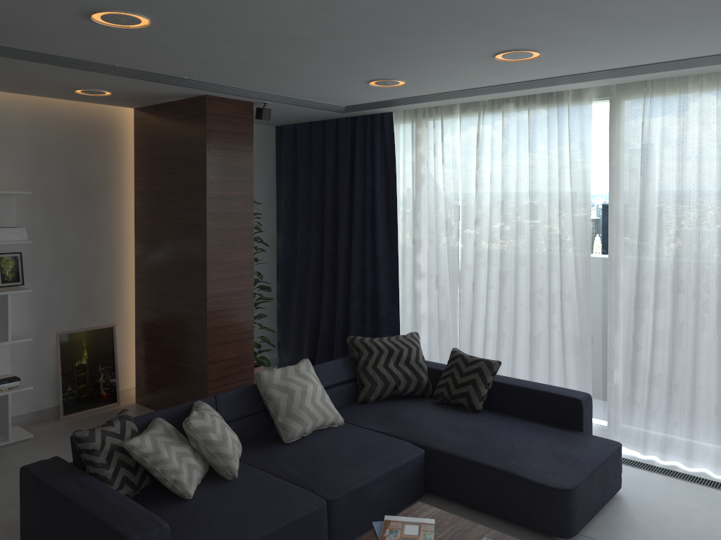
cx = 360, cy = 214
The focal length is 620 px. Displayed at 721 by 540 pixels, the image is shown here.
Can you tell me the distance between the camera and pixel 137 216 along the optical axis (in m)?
5.33

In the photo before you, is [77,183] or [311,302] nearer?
[77,183]

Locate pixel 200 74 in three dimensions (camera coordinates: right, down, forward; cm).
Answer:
(-102, -89, 397)

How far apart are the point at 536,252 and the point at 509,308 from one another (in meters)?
0.52

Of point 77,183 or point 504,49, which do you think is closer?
point 504,49

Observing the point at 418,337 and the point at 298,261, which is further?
the point at 298,261

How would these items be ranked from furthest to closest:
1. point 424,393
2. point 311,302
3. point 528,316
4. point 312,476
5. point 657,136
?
point 311,302
point 528,316
point 424,393
point 657,136
point 312,476

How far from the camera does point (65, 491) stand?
264cm

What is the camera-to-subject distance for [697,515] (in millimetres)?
3448

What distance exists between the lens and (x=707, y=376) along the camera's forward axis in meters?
4.01

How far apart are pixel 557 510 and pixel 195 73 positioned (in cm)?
323

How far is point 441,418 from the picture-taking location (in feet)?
13.2

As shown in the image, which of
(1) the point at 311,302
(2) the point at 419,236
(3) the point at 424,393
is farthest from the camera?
(1) the point at 311,302

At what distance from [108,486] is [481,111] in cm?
374

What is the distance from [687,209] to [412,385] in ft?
7.23

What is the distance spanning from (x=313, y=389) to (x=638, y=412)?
225 cm

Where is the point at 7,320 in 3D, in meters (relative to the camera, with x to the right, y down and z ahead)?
(-2.52, 0.76, 4.45)

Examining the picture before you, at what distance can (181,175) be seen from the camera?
4.90 m

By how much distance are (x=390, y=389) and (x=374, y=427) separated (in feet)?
1.53

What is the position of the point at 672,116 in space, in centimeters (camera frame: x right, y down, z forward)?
(207, -65, 413)

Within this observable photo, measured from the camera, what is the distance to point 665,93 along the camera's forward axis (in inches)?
162

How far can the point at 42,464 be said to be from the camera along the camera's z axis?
9.57 feet

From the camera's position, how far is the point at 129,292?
18.0ft
